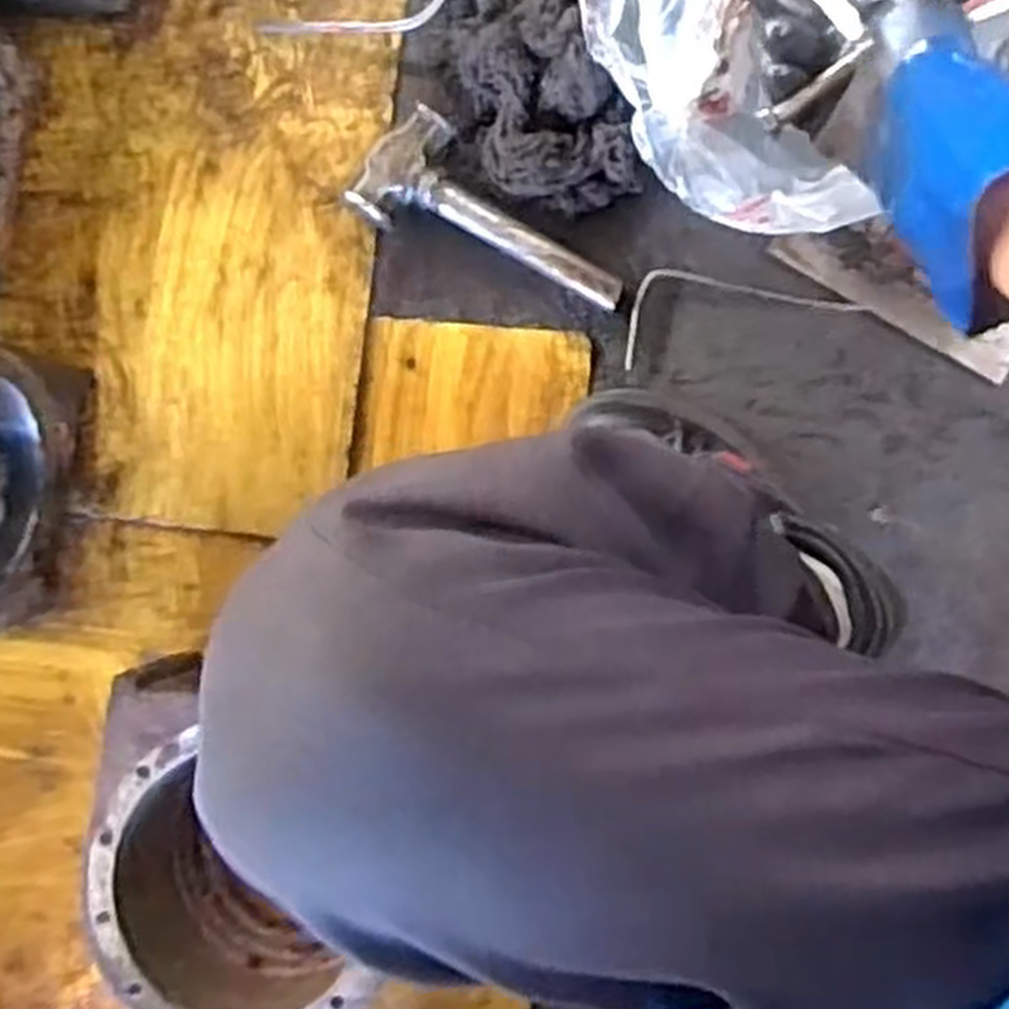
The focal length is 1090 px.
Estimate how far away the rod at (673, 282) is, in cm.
83.9
